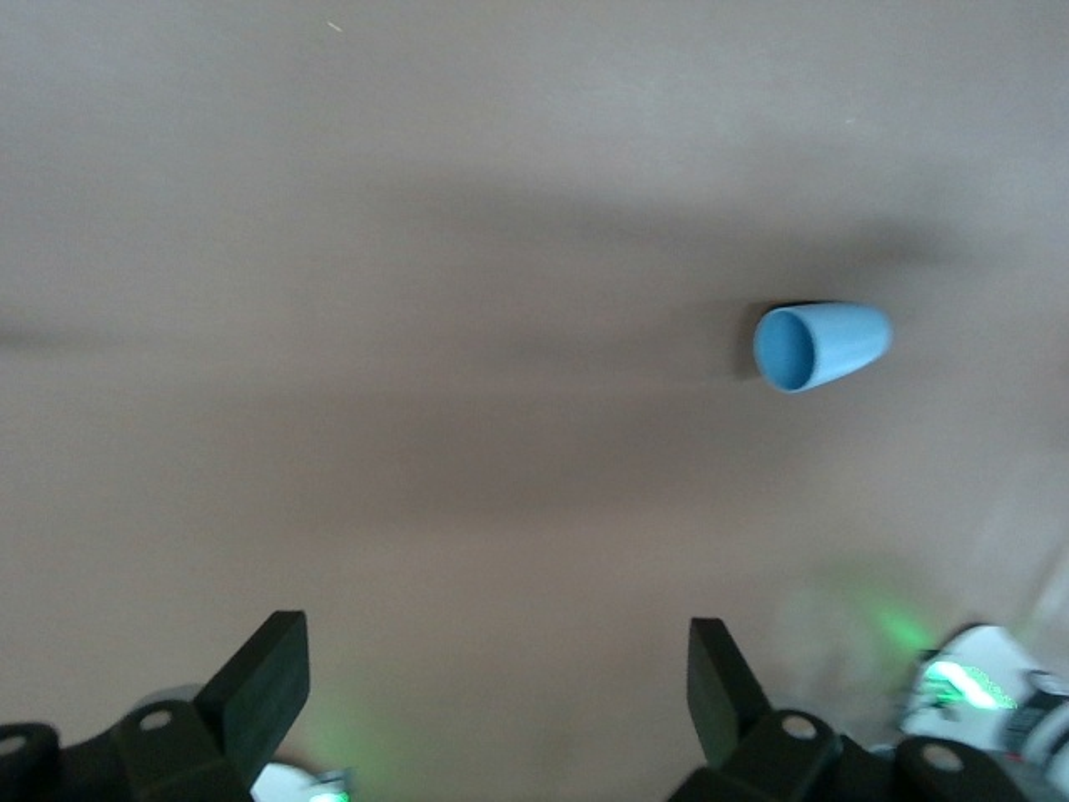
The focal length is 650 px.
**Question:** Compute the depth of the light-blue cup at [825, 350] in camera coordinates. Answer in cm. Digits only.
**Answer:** 56.1

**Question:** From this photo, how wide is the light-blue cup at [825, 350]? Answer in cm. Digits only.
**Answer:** 6.9

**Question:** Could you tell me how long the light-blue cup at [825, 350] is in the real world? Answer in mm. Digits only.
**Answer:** 128

